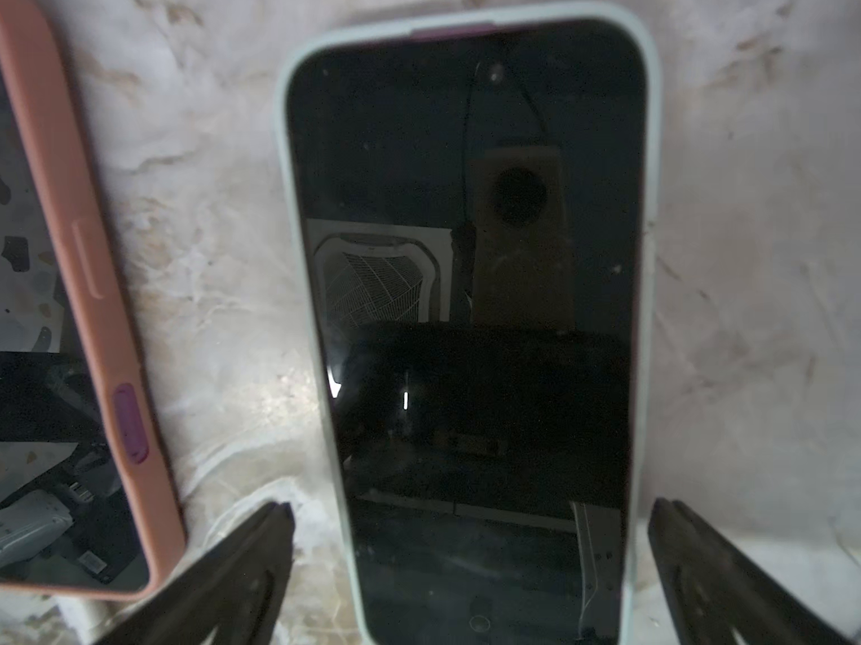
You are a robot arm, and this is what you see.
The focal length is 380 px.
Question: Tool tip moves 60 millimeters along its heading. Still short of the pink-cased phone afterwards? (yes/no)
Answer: no

